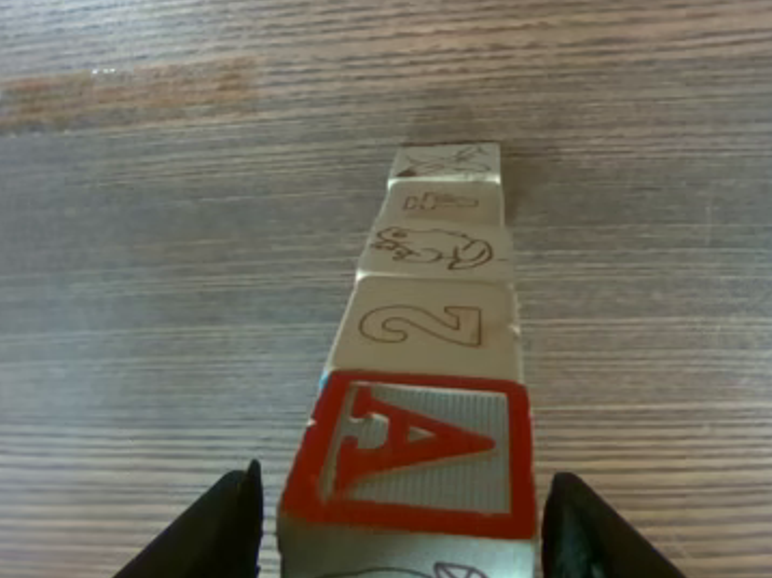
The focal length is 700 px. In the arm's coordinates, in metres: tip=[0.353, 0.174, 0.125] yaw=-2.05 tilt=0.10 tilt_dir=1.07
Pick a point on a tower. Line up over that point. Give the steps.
Tower: pixel (436, 320)
Going straight down, the gripper lands at: (401, 505)
Gap right in the picture ≈ 0.003 m
Gap up in the picture ≈ 0.012 m
Picture right, in the arm's axes = (cos(yaw), sin(yaw)) = (cos(-2.05), sin(-2.05)) = (-0.461, -0.887)
Picture up, in the arm's axes = (-sin(yaw), cos(yaw)) = (0.887, -0.461)
Move = gap right * picture right + gap up * picture up = 0.003 * (-0.461, -0.887) + 0.012 * (0.887, -0.461) = (0.009, -0.008) m
Target = tip + move = (0.353, 0.174) + (0.009, -0.008) = (0.362, 0.166) m
Length of the move = sqrt(0.009^2 + (-0.008)^2) = 0.012 m
Lined up to begin with (within 0.02 m)? 0.012 < 0.02, so yes
